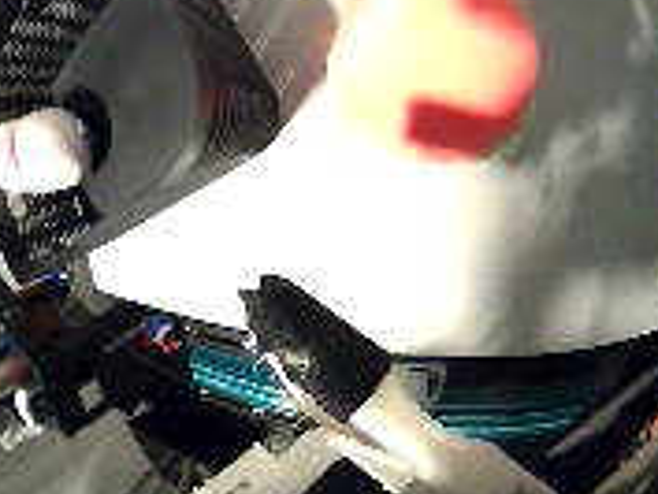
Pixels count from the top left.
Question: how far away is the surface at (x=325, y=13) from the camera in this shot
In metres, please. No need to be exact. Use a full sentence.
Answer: By my estimate, the surface at (x=325, y=13) is 0.17 m from the camera.

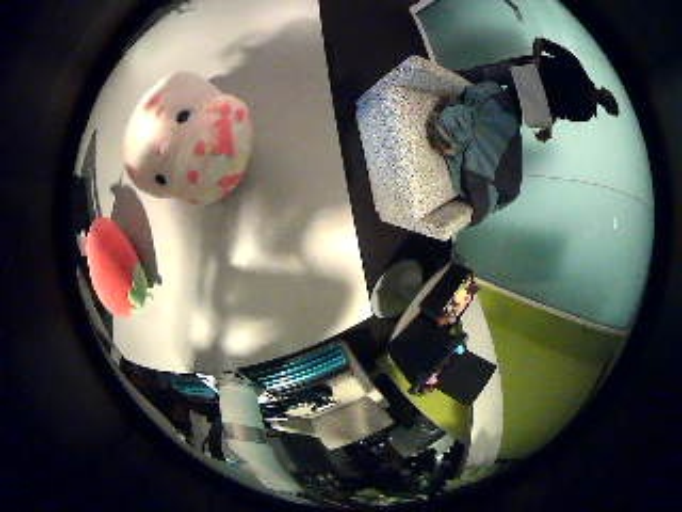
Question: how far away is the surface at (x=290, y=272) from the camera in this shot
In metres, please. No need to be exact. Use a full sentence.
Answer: By my estimate, the surface at (x=290, y=272) is 0.19 m from the camera.

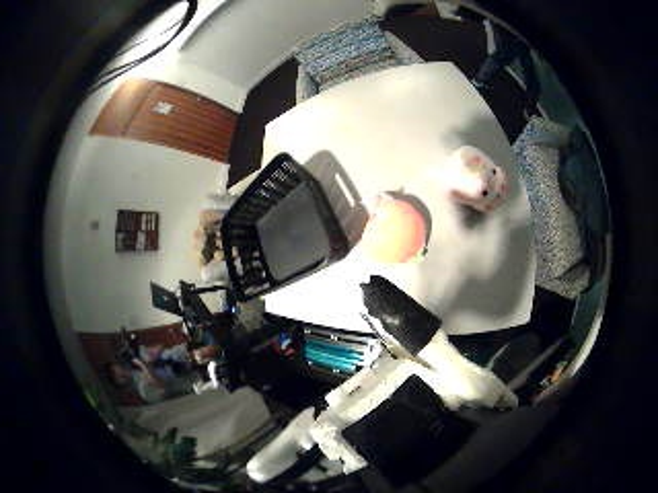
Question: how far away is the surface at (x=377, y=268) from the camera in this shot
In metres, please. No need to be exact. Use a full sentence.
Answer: By my estimate, the surface at (x=377, y=268) is 0.35 m from the camera.

